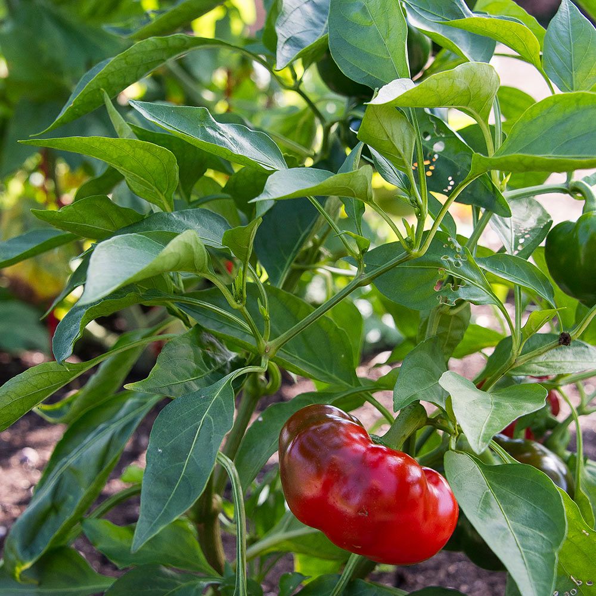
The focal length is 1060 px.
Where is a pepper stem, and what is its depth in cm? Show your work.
Pixel: (404, 425)
Endpoints: (386, 445), (423, 407)
Span in pixels = √((423 - 386)² + (445 - 407)²) = 53 px
Actual span ≈ 2.5 cm
Depth = focal length · actual span / span in pixels = 1060 · 2.5 / 53 = 50.0 cm
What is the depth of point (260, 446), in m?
0.533
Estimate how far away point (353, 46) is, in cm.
46.1
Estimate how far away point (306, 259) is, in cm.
62.7
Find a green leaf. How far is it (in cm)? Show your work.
Pixel: (127, 73)
Endpoints: (40, 133), (222, 40)
Span in pixels = √((222 - 40)² + (133 - 40)²) = 204 px
Actual span ≈ 10.1 cm
Depth = focal length · actual span / span in pixels = 1060 · 10.1 / 204 = 52.5 cm
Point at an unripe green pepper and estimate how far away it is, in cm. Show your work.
Pixel: (539, 460)
Endpoints: (497, 434), (573, 483)
Span in pixels = √((573 - 497)² + (483 - 434)²) = 90 px
Actual span ≈ 4.9 cm
Depth = focal length · actual span / span in pixels = 1060 · 4.9 / 90 = 57.7 cm
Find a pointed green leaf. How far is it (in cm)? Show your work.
Pixel: (74, 476)
Endpoints: (9, 567), (134, 394)
Span in pixels = √((134 - 9)² + (567 - 394)²) = 213 px
Actual span ≈ 12.3 cm
Depth = focal length · actual span / span in pixels = 1060 · 12.3 / 213 = 61.2 cm
